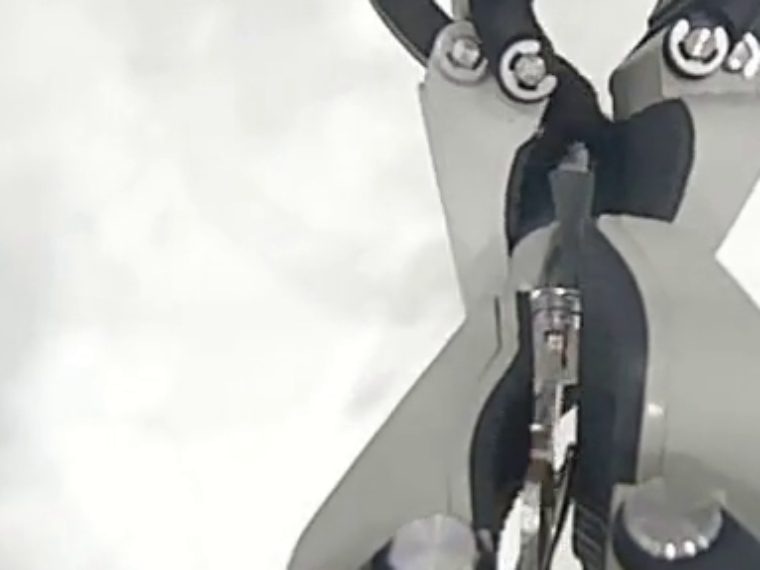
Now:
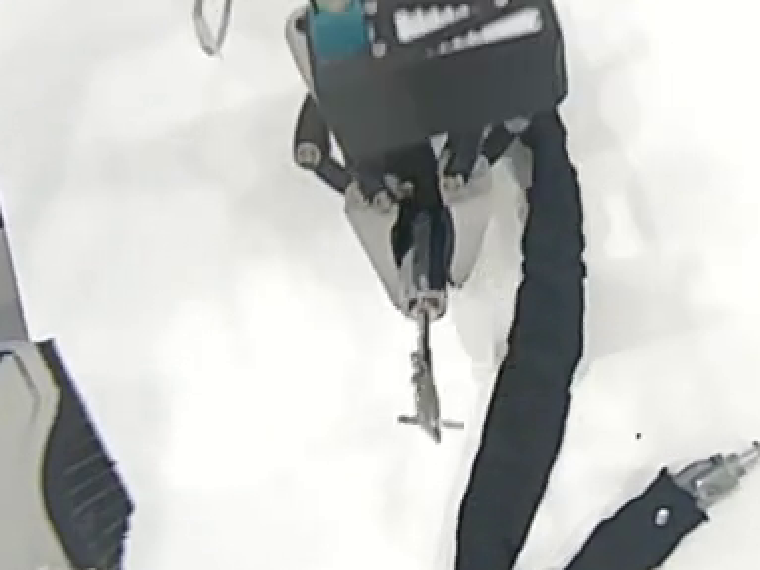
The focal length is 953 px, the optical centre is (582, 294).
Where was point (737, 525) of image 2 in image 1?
hidden
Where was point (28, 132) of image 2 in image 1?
out of view
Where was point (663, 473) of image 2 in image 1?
hidden
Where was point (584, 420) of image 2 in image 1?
hidden
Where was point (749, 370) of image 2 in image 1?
hidden
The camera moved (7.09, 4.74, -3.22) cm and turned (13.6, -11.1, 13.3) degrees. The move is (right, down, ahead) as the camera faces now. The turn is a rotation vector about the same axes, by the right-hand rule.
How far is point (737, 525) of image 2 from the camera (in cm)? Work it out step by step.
Match in image 1: hidden, so can't triangulate
Depth: about 42.0 cm
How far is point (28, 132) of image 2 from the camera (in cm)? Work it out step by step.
Match in image 1: out of view, so can't triangulate
Depth: about 49.0 cm
